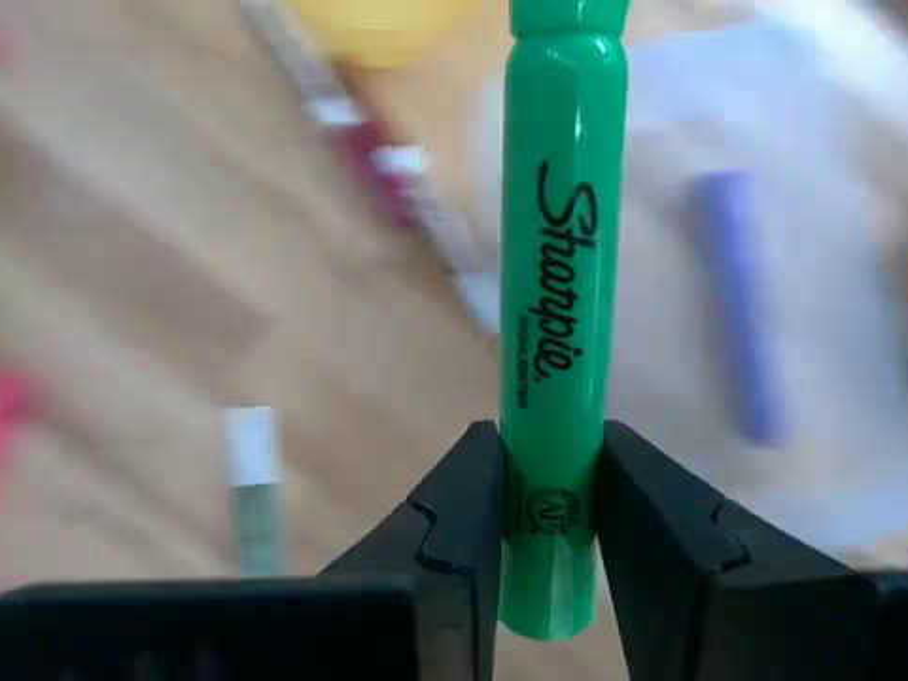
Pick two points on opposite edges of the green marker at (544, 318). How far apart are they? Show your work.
Real size ≈ 1.5 cm
Edges: (503, 317), (611, 320)
Size in the image = √((611 - 503)² + (320 - 317)²) = 108 px
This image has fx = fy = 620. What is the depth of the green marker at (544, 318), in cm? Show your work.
Depth = focal length × real size / size in the image = 620 × 1.5 / 108 = 8.6 cm
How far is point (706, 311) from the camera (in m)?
0.274
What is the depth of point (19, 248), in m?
0.232
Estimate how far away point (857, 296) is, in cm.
28.6
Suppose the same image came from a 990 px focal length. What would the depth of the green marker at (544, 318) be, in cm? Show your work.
Depth = focal length × real size / size in the image = 990 × 1.5 / 108 = 13.8 cm
